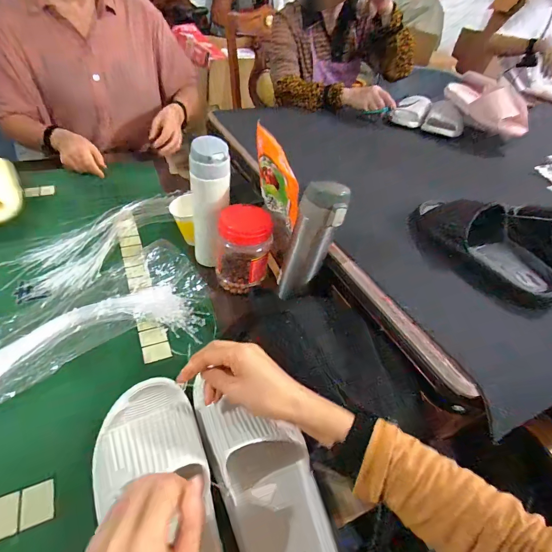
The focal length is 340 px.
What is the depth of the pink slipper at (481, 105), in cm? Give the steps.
Edges: (463, 74), (524, 135)
Physical span across the line of sight ≈ 23.9 cm
Span in the image = √((524 − 463)² + (135 − 74)²) = 86 px
Distance = focal length × physical span ÷ span in the image = 340 × 23.9 ÷ 86 = 94.5 cm
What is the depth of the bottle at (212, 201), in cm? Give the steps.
Edges: (209, 135), (209, 267)
Physical span across the line of sight ≈ 22.8 cm
Span in the image = 267 − 135 = 132 px
Distance = focal length × physical span ÷ span in the image = 340 × 22.8 ÷ 132 = 58.7 cm
